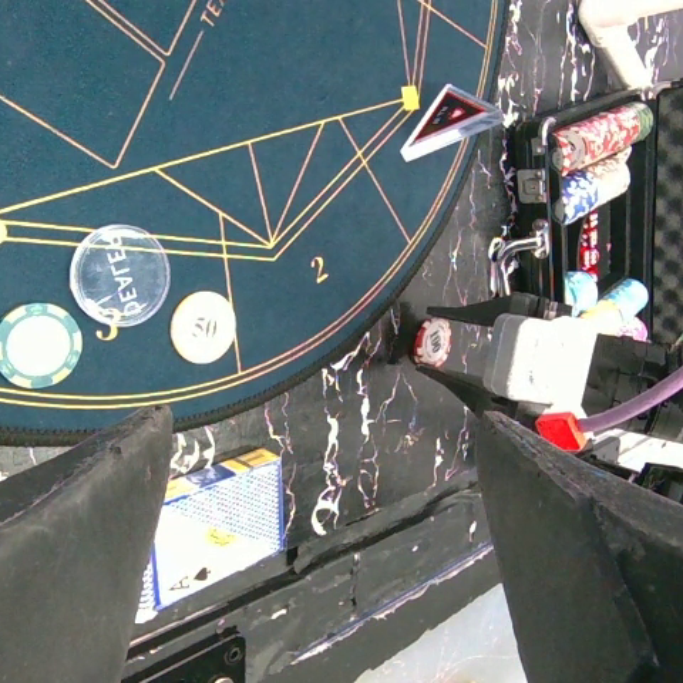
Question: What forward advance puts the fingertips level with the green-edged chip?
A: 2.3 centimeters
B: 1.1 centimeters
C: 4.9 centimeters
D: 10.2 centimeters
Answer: D: 10.2 centimeters

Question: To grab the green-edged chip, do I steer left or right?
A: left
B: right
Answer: A: left

